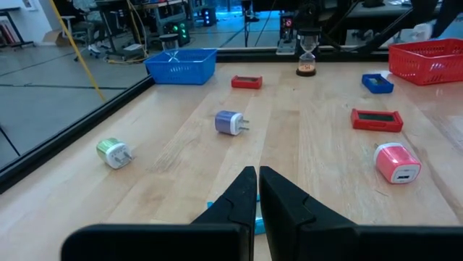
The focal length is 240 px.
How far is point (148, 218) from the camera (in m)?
0.237
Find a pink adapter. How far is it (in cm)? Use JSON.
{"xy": [397, 163], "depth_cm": 23.7}
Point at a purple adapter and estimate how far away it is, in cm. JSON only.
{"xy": [231, 122], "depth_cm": 33.9}
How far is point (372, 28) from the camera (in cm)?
86.5
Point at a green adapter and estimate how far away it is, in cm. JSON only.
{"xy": [114, 153], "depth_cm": 29.7}
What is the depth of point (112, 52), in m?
3.884
